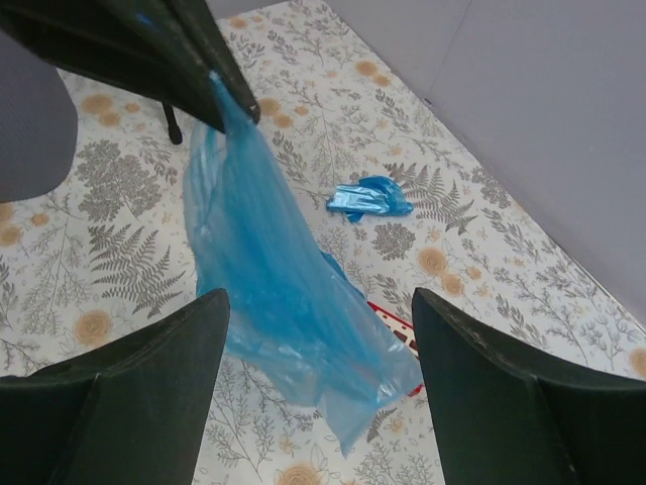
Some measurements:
Operator: Looking at this frame, should the TCP go left to align with the trash bag at 267,253? Answer yes or no.
Robot: Yes
Operator: How far forward of the tool tip is the trash bag at 267,253, along the tool axis, in centimetres? Just the number.
Robot: 2.4
